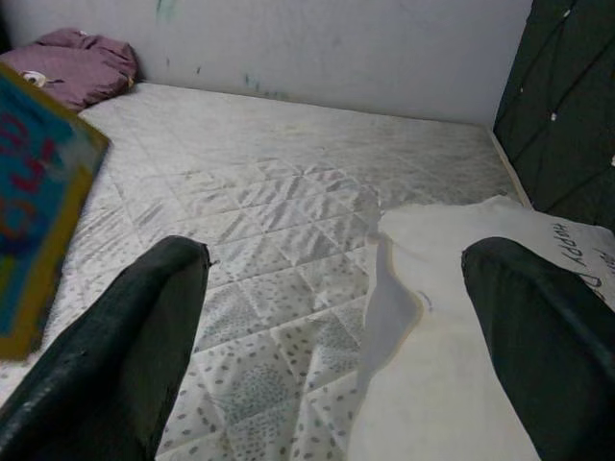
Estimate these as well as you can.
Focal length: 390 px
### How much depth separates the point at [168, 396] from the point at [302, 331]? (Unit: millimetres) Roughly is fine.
The point at [302, 331] is more remote from the camera than the point at [168, 396] by 432 millimeters.

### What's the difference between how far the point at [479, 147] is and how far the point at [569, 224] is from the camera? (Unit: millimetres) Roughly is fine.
The point at [479, 147] is more remote from the camera than the point at [569, 224] by 608 millimeters.

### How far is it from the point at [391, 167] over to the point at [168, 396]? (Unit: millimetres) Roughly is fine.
The straight-line distance between the point at [391, 167] and the point at [168, 396] is 906 millimeters.

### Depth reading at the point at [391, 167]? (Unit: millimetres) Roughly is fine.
The point at [391, 167] is at a depth of 938 millimeters.

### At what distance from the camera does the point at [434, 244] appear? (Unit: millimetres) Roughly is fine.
Looking through the camera, the point at [434, 244] is about 442 millimeters away.

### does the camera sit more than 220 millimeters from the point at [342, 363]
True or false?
true

